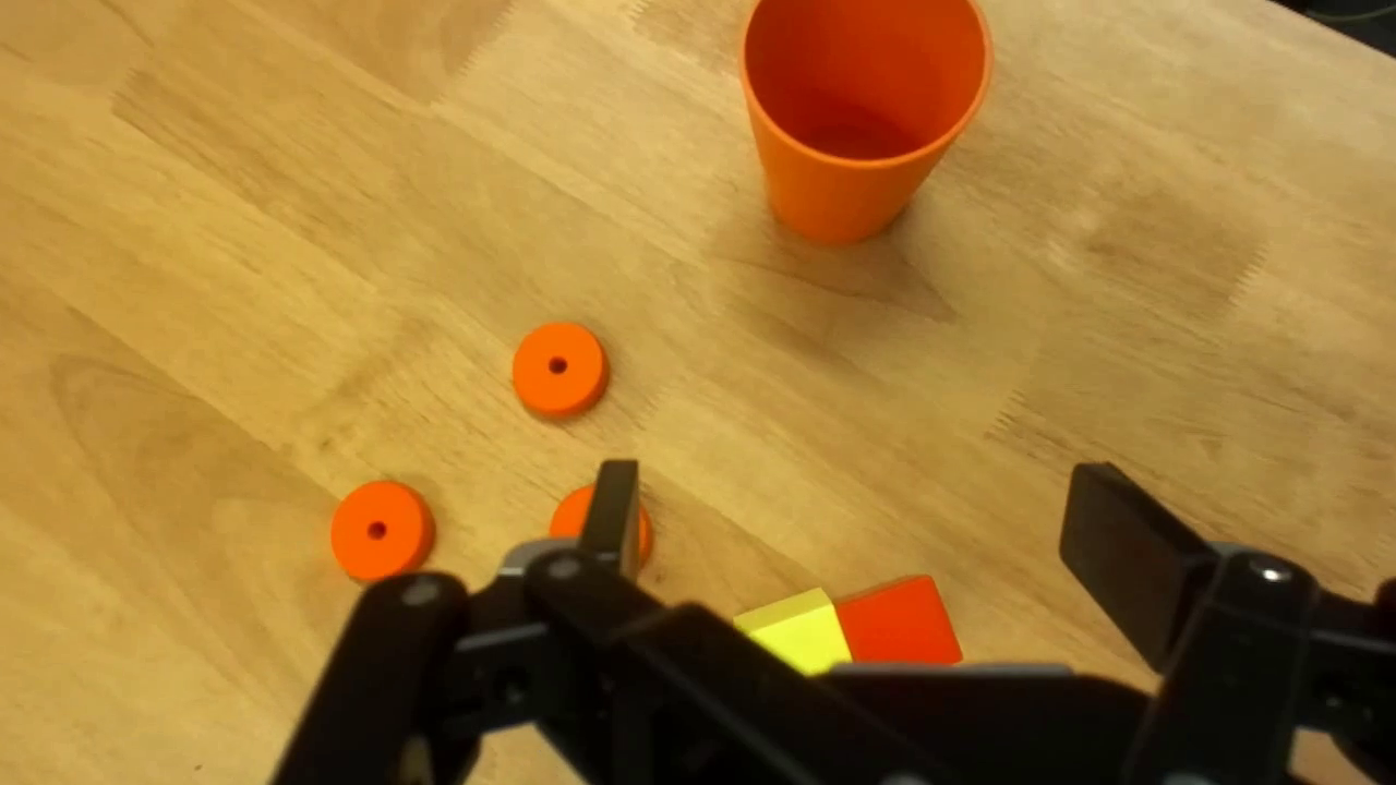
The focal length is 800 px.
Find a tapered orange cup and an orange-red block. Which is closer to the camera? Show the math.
Tapered orange cup: pixel (865, 69), depth ~ 29.7 cm
Orange-red block: pixel (894, 619), depth ~ 25.9 cm
Comparison: 25.9 < 29.7
Closer to the camera: orange-red block
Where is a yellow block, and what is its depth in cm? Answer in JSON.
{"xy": [792, 625], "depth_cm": 26.3}
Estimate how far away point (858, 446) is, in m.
0.30
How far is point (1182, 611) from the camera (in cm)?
12.3
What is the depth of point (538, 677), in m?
0.12
